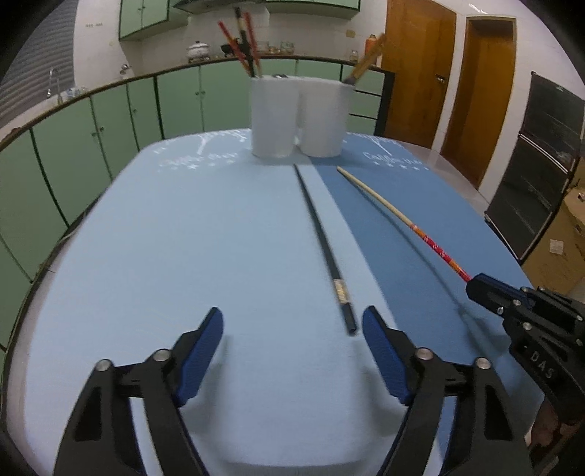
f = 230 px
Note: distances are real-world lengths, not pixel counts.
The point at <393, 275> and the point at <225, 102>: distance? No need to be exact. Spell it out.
Two hundred five centimetres

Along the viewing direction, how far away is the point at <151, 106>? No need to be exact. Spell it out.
One hundred forty-four centimetres

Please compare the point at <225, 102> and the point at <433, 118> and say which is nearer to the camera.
The point at <225, 102>

